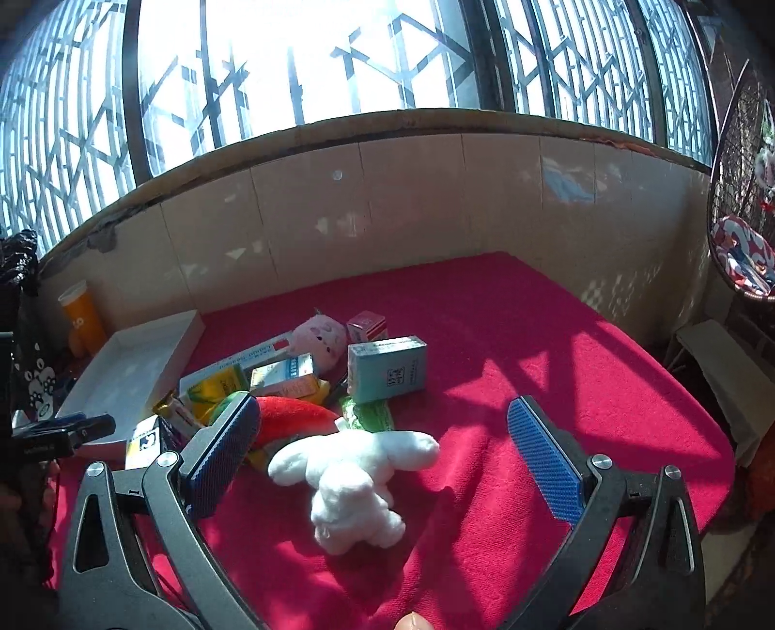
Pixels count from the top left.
Is the width of the teal box @ <386, 368> larger than 6 inches?
=> no
Toward the pink plush: does the white plush toy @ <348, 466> go closer to the camera or farther from the camera?
=> farther
would the white plush toy travel farther from the camera or closer to it on its way to the teal box @ <386, 368>?
=> farther
To put the white plush toy at the teal box @ <386, 368>, which way in the frame must it move? Answer with up or down.
=> up
Which is it in the photo: is the white plush toy up or down from the pink plush?
=> down
